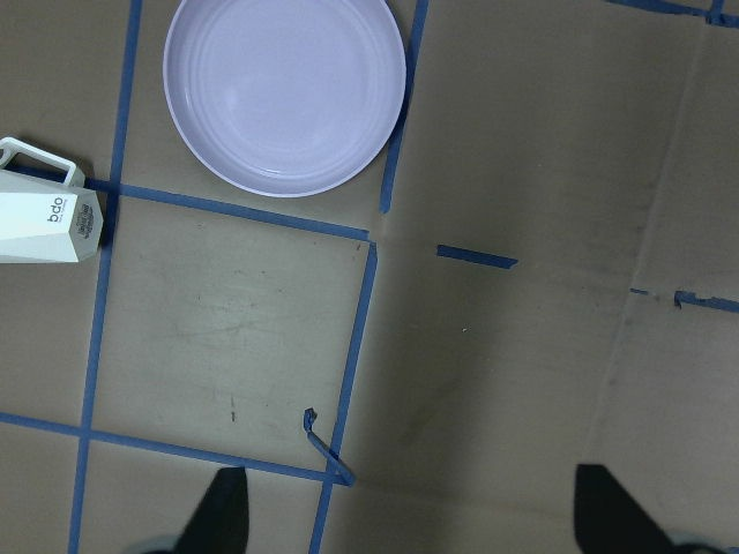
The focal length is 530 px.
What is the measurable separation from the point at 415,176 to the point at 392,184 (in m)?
0.022

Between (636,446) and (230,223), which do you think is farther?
(636,446)

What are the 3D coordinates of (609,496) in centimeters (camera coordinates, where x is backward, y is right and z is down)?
(-12.6, 5.6, 5.2)

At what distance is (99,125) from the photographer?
18.49 inches

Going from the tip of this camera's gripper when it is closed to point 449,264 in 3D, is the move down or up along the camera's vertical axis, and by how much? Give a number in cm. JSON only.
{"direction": "up", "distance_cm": 6.9}

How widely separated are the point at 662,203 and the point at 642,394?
17.9cm

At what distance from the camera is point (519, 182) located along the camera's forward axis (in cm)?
47.5

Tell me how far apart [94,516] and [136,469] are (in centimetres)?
7.0

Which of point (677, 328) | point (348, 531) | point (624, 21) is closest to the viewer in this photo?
point (624, 21)

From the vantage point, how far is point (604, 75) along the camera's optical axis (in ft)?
1.506

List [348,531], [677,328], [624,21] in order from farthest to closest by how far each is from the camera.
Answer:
[348,531] → [677,328] → [624,21]

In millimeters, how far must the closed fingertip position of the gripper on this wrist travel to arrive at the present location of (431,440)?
372

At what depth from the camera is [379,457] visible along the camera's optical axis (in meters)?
0.519

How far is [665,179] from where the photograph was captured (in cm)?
47.3

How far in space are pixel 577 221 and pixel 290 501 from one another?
384mm

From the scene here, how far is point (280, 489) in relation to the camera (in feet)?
1.724

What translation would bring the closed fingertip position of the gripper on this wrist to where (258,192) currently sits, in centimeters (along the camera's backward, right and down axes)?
(-29.3, -11.1, -13.0)

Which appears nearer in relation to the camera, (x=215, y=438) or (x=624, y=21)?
(x=624, y=21)

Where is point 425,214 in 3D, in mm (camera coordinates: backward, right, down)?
(-480, 46, -56)

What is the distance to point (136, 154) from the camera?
18.64 inches

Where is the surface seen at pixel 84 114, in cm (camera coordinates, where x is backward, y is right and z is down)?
(-46.8, -25.5, -14.2)

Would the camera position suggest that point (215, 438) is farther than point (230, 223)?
Yes

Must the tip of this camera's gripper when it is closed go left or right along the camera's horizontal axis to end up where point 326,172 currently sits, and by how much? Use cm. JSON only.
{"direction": "left", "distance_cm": 5.4}

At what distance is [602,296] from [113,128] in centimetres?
46.4

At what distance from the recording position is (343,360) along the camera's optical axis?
1.652 ft

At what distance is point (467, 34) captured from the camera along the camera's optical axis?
454 millimetres

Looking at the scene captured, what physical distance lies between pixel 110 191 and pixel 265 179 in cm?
14.3
